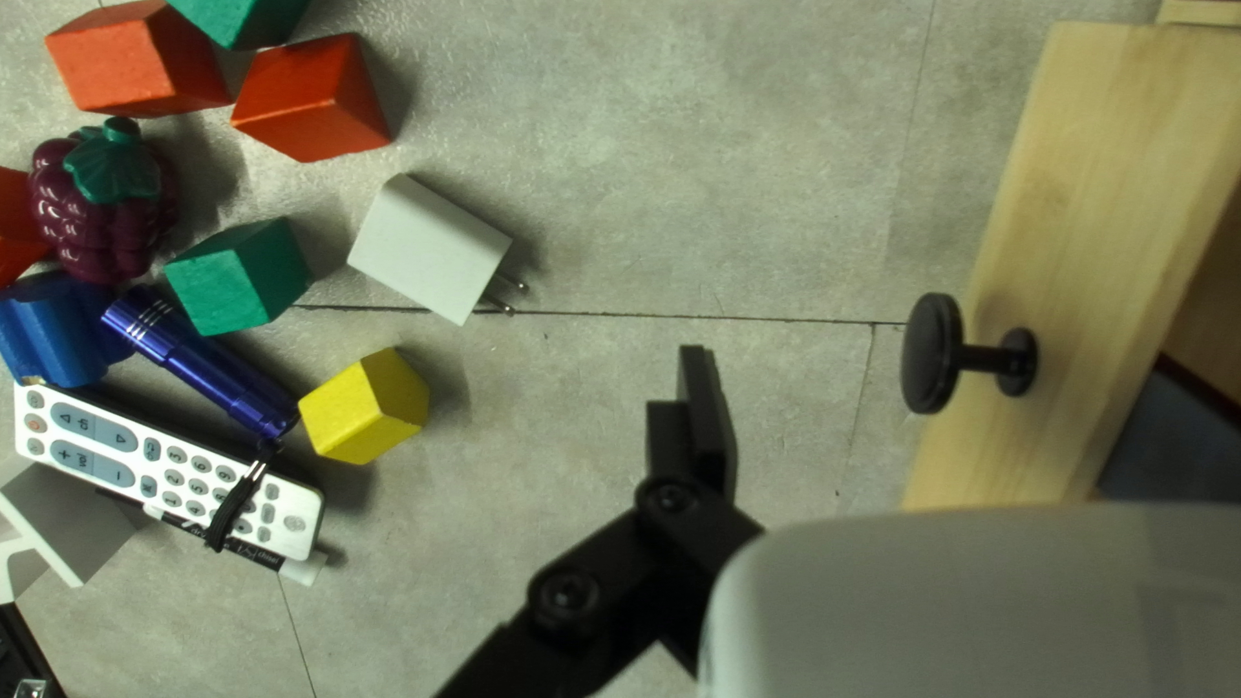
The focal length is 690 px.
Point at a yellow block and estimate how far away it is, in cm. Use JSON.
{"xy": [363, 405], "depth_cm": 29.3}
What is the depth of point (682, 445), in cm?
12.4
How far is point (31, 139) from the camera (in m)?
0.284
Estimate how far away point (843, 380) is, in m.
0.314
